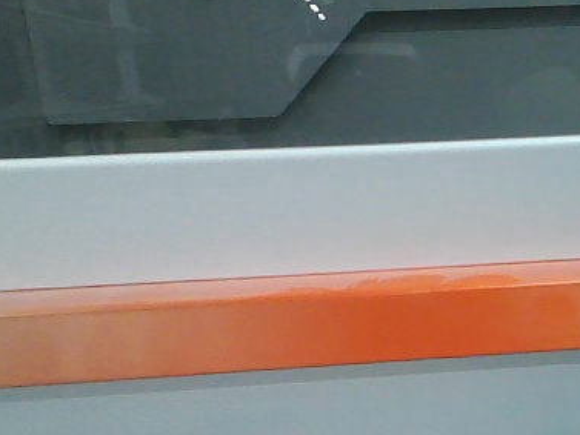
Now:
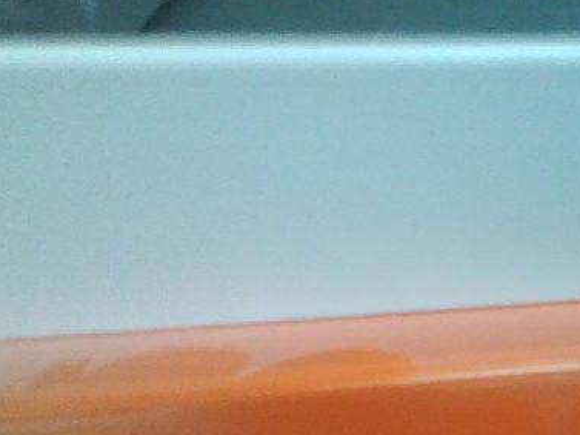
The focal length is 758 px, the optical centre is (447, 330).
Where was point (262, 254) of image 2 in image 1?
[445, 196]
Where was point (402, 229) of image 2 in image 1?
[511, 184]
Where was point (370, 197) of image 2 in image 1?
[496, 169]
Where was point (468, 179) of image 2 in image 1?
[543, 159]
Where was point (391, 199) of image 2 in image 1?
[506, 169]
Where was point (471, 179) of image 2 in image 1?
[544, 159]
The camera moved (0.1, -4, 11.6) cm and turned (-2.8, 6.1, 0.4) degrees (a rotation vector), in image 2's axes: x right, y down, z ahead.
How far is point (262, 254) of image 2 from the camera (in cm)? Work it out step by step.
In image 1: (445, 196)
Lens distortion: small
With the camera's turn undone = (445, 196) rotated by (2.8, -6.1, -0.4) degrees = (362, 157)
Parallax in x = 362 - 262 = 100 px
Pixels from centre = 362 - 447 = -85 px
Depth = (focal length · move right - pixels from centre · move ahead) / parallax = (758 · 0.1 - (-85) · 11.6) / 100 = (75.8 - (-986)) / 100 = 1061.8 / 100 = 10.6 cm
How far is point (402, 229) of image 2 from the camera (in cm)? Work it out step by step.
In image 1: (511, 184)
Lens distortion: small
With the camera's turn undone = (511, 184) rotated by (2.8, -6.1, -0.4) degrees = (429, 146)
Parallax in y = 146 - 229 = -83 px
Pixels from centre = 146 - 330 = -184 px
Depth = (focal length · move down - pixels from centre · move ahead) / parallax = (758 · (-4) - (-184) · 11.6) / (-83) = (-3032 - (-2134.4)) / (-83) = -897.6 / (-83) = 10.8 cm
